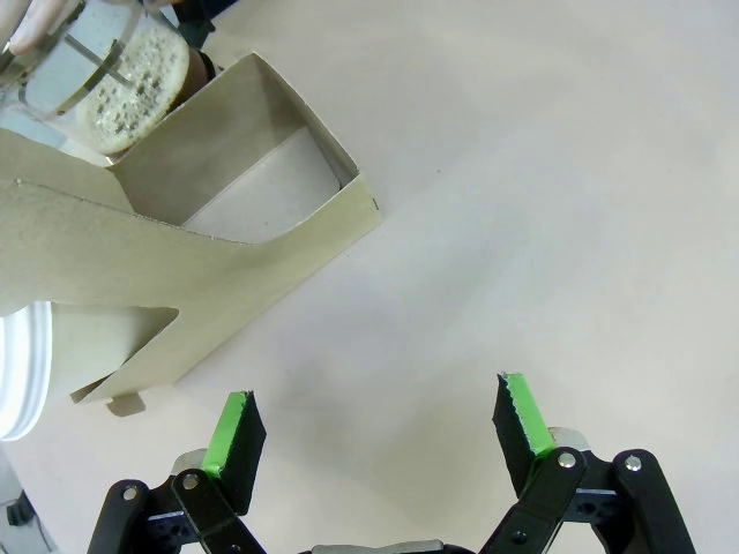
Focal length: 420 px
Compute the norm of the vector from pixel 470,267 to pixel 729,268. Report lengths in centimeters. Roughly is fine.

19 cm

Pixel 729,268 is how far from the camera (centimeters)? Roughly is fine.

21 cm.

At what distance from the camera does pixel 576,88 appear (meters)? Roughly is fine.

0.23 m.

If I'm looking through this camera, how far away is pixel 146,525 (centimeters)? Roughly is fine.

Its depth is about 8 cm.

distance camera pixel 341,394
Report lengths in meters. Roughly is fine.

It's about 0.24 m away.

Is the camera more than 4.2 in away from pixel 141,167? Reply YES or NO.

YES

